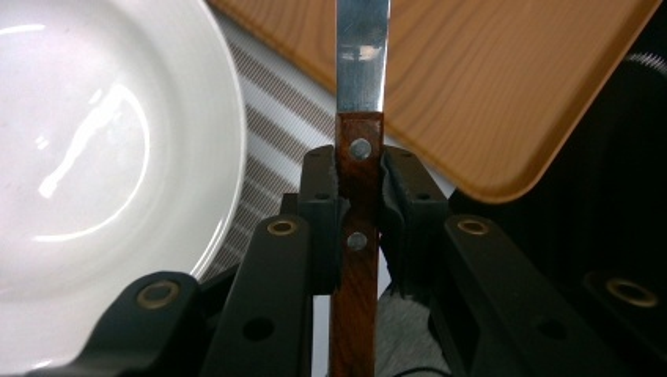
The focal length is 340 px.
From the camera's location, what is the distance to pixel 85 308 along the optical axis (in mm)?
163

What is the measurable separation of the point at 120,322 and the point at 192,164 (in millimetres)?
124

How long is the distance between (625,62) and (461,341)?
248mm

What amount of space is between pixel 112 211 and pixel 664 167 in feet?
1.12

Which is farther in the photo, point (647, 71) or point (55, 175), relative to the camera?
point (647, 71)

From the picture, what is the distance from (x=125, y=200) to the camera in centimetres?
17.8

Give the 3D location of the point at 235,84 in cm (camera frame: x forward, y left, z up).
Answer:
(15.6, 4.5, 4.8)

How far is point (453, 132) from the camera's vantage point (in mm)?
204

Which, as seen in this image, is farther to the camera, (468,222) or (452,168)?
(452,168)

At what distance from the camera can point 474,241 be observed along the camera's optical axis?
0.07 metres

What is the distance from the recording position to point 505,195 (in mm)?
203

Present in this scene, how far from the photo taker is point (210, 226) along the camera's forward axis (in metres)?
0.16

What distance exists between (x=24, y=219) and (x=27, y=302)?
41 mm

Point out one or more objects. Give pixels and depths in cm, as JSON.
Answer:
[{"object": "knife", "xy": [359, 65], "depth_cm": 9.2}, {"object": "white plate", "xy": [101, 157], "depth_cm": 17.6}, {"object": "wooden tray", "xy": [505, 71], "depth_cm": 20.7}]

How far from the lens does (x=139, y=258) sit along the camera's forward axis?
0.17 metres

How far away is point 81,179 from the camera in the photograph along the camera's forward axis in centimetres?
17.6

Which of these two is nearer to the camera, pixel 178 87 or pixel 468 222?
pixel 468 222

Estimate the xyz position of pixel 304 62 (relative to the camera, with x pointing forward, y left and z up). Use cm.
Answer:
(18.8, 1.6, 7.0)
